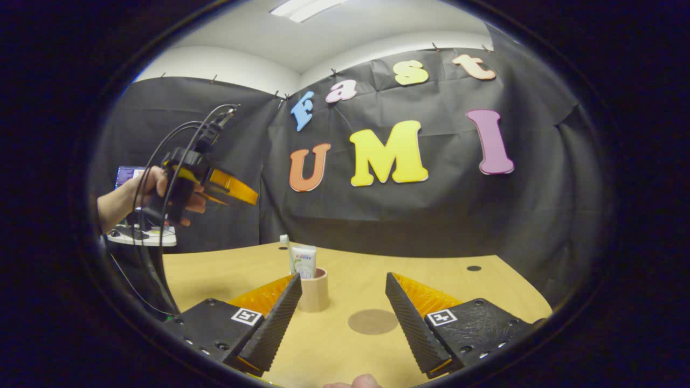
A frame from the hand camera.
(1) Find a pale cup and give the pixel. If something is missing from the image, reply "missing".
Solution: (314, 293)
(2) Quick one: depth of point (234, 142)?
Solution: 1.059 metres
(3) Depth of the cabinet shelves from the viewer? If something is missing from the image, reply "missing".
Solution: missing
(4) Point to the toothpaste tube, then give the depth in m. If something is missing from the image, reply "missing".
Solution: (305, 261), 0.308 metres
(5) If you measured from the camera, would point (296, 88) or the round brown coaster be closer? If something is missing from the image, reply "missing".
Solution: The round brown coaster
